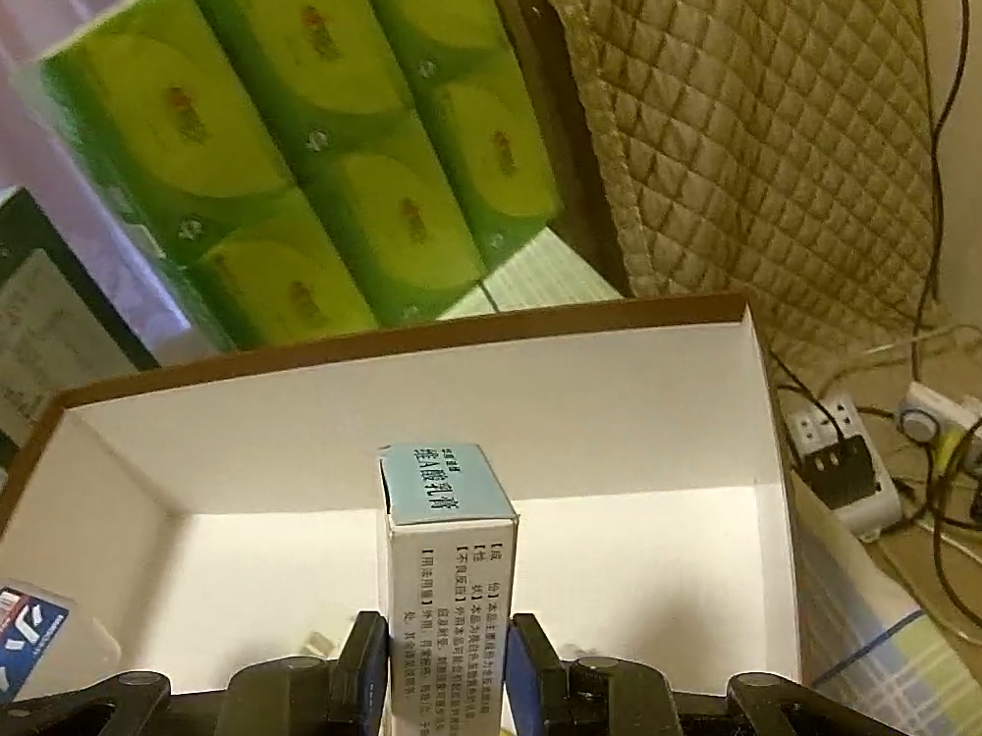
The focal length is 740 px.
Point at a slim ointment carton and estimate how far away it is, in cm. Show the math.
Location: (448, 620)
Opposite edges: (392, 639), (505, 636)
Apparent size = sqrt((505 - 392)^2 + (639 - 636)^2) = 113 px
Real size ≈ 1.9 cm
Depth = focal length * real size / apparent size = 740 * 1.9 / 113 = 12.4 cm
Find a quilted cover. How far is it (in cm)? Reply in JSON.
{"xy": [733, 61], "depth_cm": 48.3}
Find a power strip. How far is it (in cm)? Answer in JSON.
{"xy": [875, 511], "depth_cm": 57.5}
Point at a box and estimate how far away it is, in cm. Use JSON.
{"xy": [103, 452], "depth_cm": 38.0}
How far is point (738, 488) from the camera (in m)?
0.319
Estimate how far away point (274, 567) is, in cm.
38.3
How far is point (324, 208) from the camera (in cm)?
38.3
